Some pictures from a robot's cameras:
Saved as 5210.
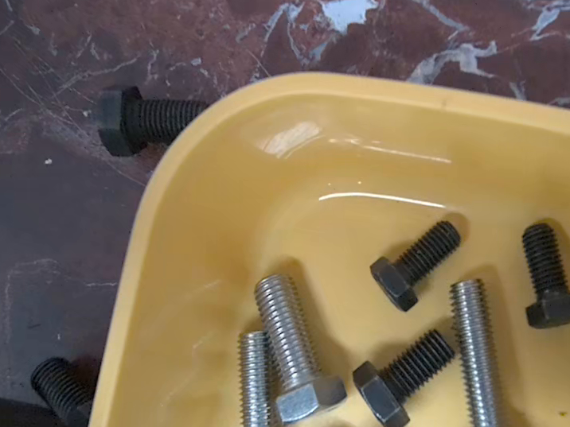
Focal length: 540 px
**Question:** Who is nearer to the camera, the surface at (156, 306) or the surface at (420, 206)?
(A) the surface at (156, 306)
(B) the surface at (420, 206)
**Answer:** A

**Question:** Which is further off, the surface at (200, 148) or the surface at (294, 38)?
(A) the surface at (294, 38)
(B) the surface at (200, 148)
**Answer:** A

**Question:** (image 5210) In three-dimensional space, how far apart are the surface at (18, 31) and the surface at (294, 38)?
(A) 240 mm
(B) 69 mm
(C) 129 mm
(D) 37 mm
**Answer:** C

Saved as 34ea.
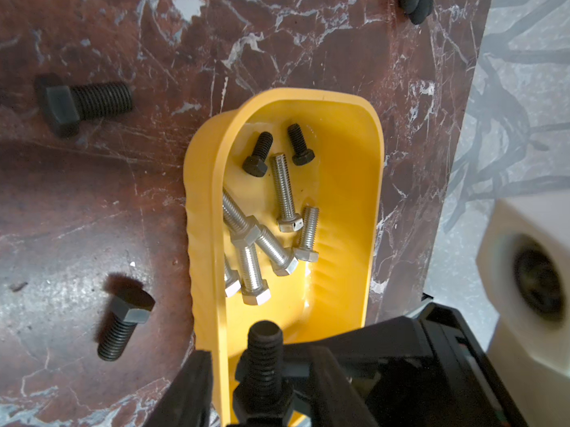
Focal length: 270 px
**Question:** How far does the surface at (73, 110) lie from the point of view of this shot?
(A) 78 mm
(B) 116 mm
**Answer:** B

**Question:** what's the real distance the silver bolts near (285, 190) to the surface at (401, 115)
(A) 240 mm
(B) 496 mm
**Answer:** A

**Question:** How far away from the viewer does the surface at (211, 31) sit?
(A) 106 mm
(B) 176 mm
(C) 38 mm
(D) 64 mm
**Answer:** B

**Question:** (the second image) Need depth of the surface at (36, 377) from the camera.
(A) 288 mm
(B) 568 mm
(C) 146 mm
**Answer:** C

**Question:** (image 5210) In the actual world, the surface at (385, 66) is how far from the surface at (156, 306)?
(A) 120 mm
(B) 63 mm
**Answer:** A

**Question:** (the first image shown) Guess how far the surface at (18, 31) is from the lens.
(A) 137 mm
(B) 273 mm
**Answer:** B

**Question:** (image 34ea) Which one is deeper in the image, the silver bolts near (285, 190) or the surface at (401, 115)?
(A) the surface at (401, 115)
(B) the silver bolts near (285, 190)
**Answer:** A

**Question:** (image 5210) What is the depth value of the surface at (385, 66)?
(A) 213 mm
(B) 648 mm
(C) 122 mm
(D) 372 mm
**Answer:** A

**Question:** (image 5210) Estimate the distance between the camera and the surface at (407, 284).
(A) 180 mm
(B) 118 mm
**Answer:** A

